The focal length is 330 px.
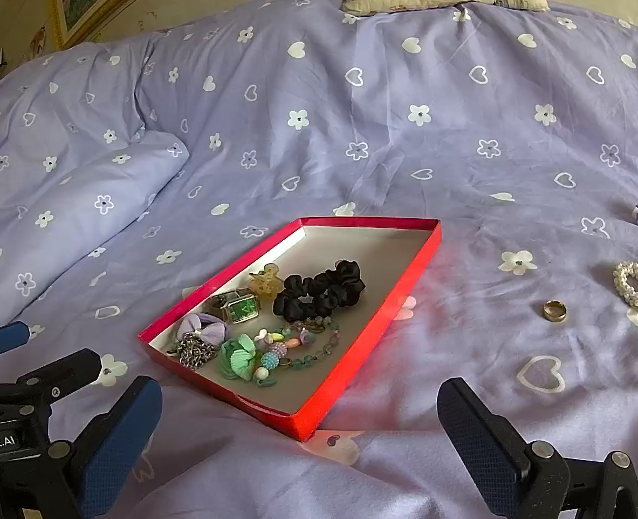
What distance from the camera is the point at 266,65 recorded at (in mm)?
616

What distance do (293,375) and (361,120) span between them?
0.506 metres

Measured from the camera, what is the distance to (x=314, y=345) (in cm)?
26.6

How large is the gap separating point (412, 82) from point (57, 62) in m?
0.972

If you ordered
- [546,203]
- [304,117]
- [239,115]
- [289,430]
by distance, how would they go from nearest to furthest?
[289,430]
[546,203]
[304,117]
[239,115]

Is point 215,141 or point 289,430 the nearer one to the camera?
point 289,430

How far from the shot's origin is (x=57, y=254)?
0.502m

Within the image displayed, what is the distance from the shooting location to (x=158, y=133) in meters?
0.780

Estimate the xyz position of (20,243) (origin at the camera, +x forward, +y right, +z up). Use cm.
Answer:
(45.3, -57.9, 4.4)

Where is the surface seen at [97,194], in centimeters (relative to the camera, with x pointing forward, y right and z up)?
(59.2, -47.1, 14.9)

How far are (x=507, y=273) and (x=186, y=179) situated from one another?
72.4 cm

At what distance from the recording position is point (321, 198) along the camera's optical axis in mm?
558

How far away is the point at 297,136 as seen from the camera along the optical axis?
25.04 inches

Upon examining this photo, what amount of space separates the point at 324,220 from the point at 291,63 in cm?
37.6

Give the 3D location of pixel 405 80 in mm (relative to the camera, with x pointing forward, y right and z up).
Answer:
(552, 168, 340)

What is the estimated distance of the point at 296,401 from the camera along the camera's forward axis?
0.213 meters

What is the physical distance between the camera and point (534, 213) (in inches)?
14.15

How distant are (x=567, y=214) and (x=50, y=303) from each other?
31.49 inches

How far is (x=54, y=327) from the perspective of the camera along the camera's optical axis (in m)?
0.365

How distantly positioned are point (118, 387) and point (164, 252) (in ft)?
0.981

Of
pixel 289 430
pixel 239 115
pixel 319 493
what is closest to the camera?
pixel 319 493

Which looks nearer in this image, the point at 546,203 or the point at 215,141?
the point at 546,203
